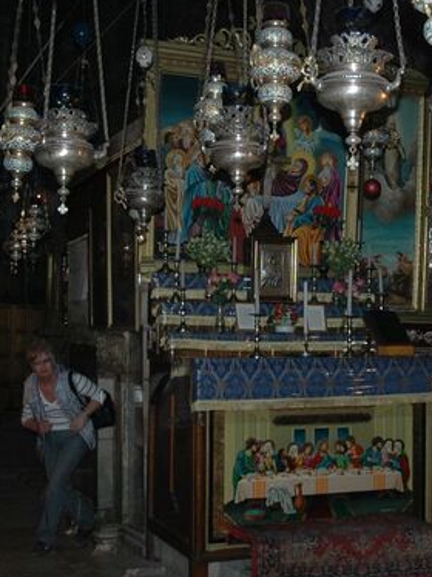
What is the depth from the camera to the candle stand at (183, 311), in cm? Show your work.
Opposite edges: (182, 288), (182, 334)
True size parallel to the image plane ≈ 30.8 cm
Apparent size = 334 - 288 = 46 px
Focal length ≈ 980 px
Depth = focal length * true size / apparent size = 980 * 30.8 / 46 = 656.2 cm
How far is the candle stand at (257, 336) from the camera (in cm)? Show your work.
Opposite edges: (258, 310), (256, 359)
True size parallel to the image plane ≈ 32.9 cm
Apparent size = sqrt((258 - 256)^2 + (359 - 310)^2) = 49 px
Depth = focal length * true size / apparent size = 980 * 32.9 / 49 = 658.0 cm
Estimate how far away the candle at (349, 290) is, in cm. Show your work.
Opposite edges: (350, 269), (348, 317)
True size parallel to the image plane ≈ 34.2 cm
Apparent size = sqrt((350 - 348)^2 + (317 - 269)^2) = 48 px
Depth = focal length * true size / apparent size = 980 * 34.2 / 48 = 698.2 cm
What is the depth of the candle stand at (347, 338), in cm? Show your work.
Opposite edges: (348, 314), (349, 356)
True size parallel to the image plane ≈ 30.2 cm
Apparent size = sqrt((349 - 348)^2 + (356 - 314)^2) = 42 px
Depth = focal length * true size / apparent size = 980 * 30.2 / 42 = 704.7 cm
